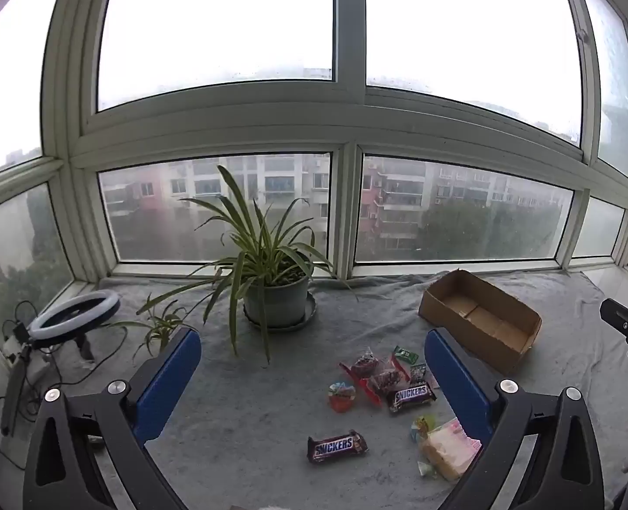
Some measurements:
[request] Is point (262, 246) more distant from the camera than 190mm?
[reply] Yes
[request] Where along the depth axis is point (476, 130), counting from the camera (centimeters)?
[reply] 46.6cm
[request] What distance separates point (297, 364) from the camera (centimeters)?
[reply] 43.0cm
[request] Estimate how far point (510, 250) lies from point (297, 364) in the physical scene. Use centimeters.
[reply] 74.6cm
